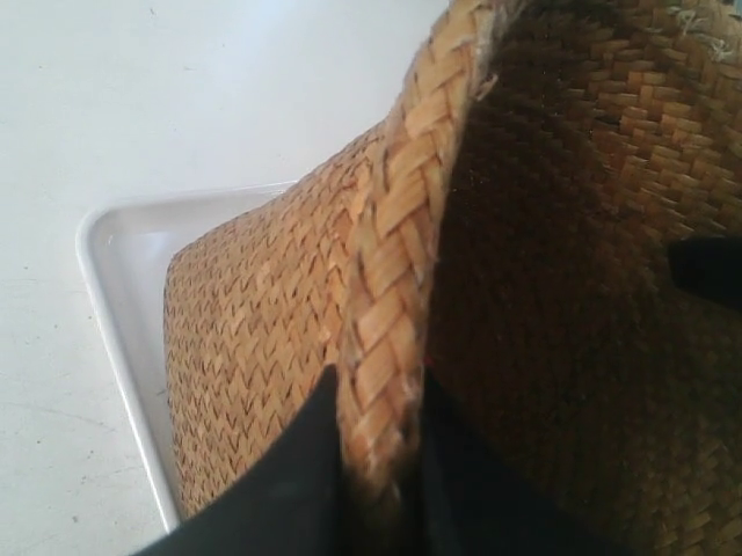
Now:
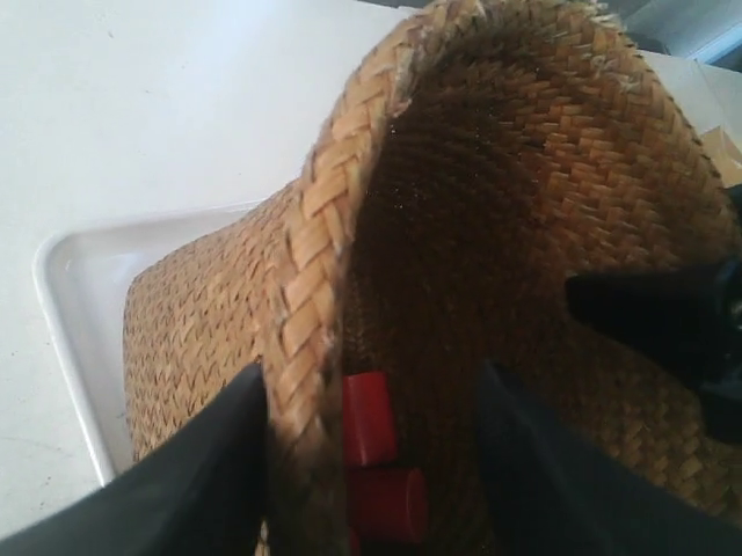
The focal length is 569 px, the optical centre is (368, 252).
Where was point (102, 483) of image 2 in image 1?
[143, 459]
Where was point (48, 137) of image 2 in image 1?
[88, 111]
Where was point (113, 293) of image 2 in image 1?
[153, 270]
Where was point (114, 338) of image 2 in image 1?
[154, 315]
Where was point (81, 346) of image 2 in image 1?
[123, 322]
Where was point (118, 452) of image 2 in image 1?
[159, 429]
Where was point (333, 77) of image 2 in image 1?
[368, 57]
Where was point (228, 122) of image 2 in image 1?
[265, 101]
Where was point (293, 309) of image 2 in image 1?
moved
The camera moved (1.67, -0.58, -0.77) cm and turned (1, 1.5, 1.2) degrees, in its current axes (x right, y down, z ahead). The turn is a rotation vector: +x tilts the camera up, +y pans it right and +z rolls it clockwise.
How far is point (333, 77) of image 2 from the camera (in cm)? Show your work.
In image 1: (368, 57)
Lens distortion: small
Without the rotation = (368, 57) rotated by (-1, -1.5, -1.2) degrees = (349, 68)
Parallax in x = 349 - 333 = 16 px
Pixels from centre = 349 - 368 = -19 px
Depth = (focal length * move right - pixels from centre * move ahead) / parallax = (569 * 1.67 - (-19) * (-0.77)) / 16 = (950.23 - 14.63) / 16 = 935.6 / 16 = 58.5 cm
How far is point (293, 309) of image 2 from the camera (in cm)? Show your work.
In image 1: it moved, so can't triangulate
Depth by eye ≈ 9.0 cm
